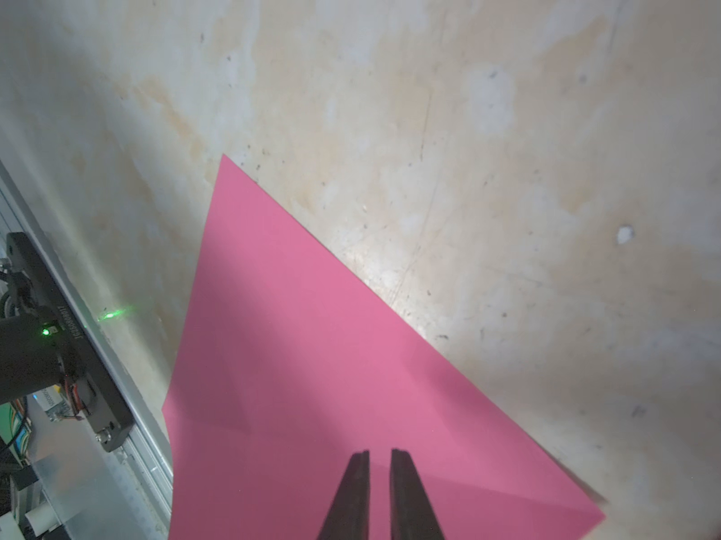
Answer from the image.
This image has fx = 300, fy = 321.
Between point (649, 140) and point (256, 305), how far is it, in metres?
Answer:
It's about 0.155 m.
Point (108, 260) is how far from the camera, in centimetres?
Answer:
23.9 cm.
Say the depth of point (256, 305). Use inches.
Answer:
The depth is 6.1 in.
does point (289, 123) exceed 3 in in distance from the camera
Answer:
Yep
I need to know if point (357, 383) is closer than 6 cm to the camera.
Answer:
Nope
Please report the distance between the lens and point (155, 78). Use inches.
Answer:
Its depth is about 6.5 in.
